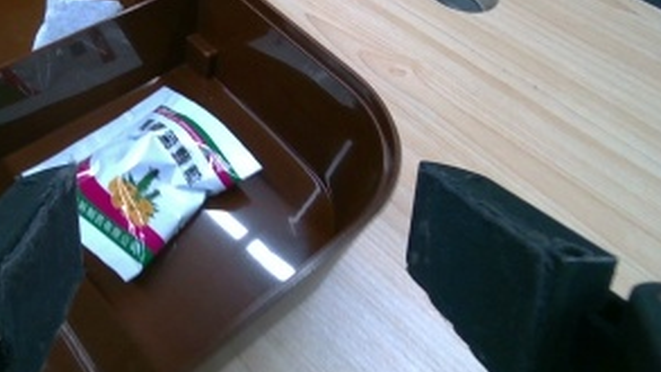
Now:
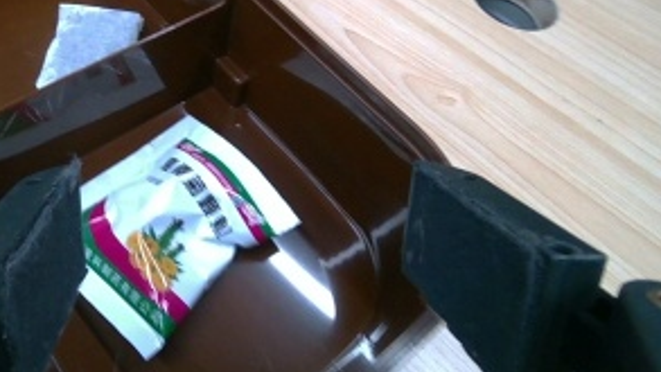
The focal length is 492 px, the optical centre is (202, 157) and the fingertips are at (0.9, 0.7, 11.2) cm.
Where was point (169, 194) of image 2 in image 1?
[146, 146]
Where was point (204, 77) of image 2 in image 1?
[177, 55]
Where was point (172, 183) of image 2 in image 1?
[148, 137]
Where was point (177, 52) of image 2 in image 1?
[151, 32]
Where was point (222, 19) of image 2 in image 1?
out of view
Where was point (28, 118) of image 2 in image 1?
[19, 91]
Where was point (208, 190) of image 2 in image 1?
[180, 143]
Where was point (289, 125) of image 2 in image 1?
[254, 90]
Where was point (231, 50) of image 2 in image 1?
[200, 29]
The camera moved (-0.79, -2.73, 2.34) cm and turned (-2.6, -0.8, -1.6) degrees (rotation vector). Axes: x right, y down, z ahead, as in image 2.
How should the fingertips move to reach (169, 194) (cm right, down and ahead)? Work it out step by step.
Same point in image 1: (146, 146)
Lens distortion: small
Without the rotation = (146, 146) rotated by (2.6, 0.8, 1.6) degrees = (153, 122)
Parallax in y = 122 - 194 = -72 px
Pixels from centre = 122 - 157 = -35 px
Depth = (focal length · move down - pixels from centre · move ahead) / parallax = (492 · (-2.73) - (-35) · 2.34) / (-72) = (-1343.16 - (-81.9)) / (-72) = -1261.26 / (-72) = 17.5 cm
Right of the camera = (x - centre x) · depth / focal length = (169 - 202) · 17.5 / 492 = -1.2 cm
Down from the camera = (y - centre y) · depth / focal length = (194 - 157) · 17.5 / 492 = 1.3 cm
Offset = (right, down, depth) - fingertips = (-1.2, 1.3, 17.5) - (0.9, 0.7, 11.2) = (-2.1, 0.6, 6.3) cm
Would closing now pinch that exact spot? no
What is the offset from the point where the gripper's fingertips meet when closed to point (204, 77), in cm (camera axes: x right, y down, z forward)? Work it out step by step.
Same point in image 1: (177, 55)
Lens distortion: small
Without the rotation = (177, 55) rotated by (2.6, 0.8, 1.6) degrees = (187, 31)
Parallax in y = 31 - 77 = -46 px
Pixels from centre = 31 - 157 = -126 px
Depth = (focal length · move down - pixels from centre · move ahead) / parallax = (492 · (-2.73) - (-126) · 2.34) / (-46) = (-1343.16 - (-294.84)) / (-46) = -1048.32 / (-46) = 22.8 cm
Right of the camera = (x - centre x) · depth / focal length = (204 - 202) · 22.8 / 492 = 0.1 cm
Down from the camera = (y - centre y) · depth / focal length = (77 - 157) · 22.8 / 492 = -3.7 cm
Offset = (right, down, depth) - fingertips = (0.1, -3.7, 22.8) - (0.9, 0.7, 11.2) = (-0.8, -4.4, 11.6) cm
Would closing now pinch that exact spot? no
